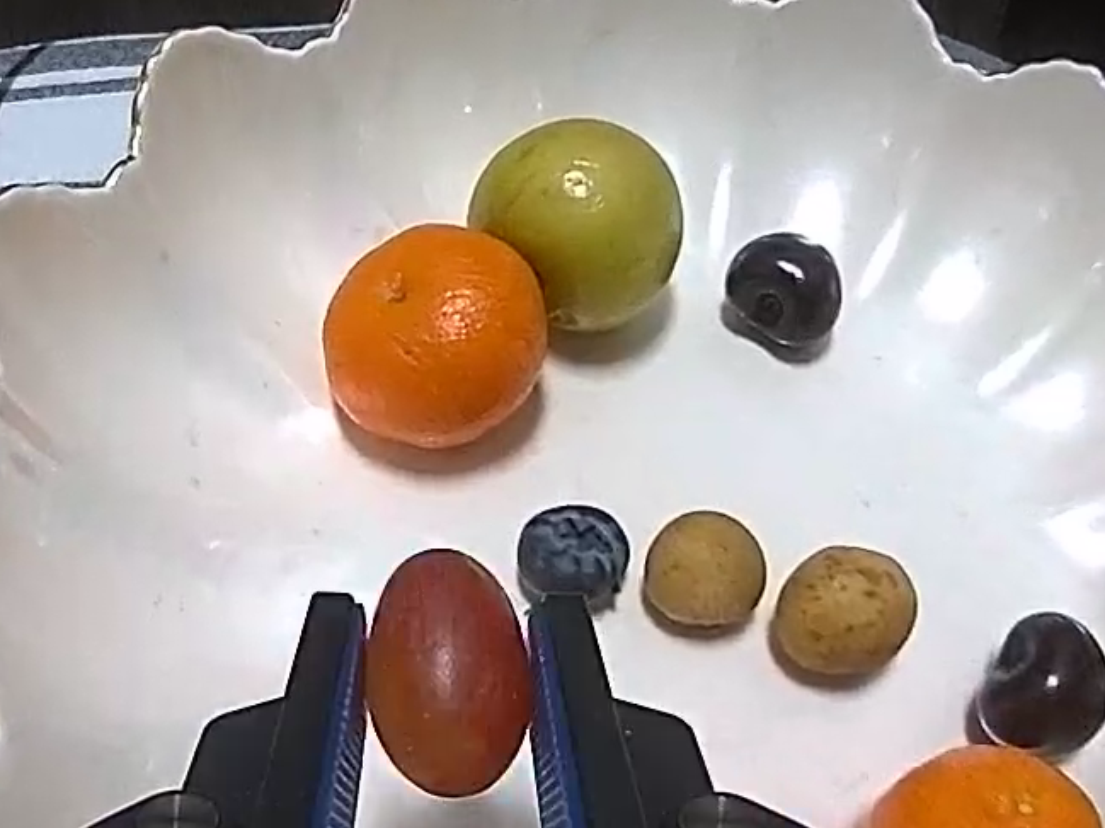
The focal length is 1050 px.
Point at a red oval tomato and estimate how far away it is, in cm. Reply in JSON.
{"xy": [443, 656], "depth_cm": 11.3}
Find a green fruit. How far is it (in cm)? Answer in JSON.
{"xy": [586, 203], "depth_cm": 21.4}
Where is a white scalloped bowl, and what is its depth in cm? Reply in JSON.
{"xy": [1030, 394], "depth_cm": 22.3}
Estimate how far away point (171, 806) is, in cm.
7.9
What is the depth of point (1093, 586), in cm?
19.3
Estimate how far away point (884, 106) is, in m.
0.25
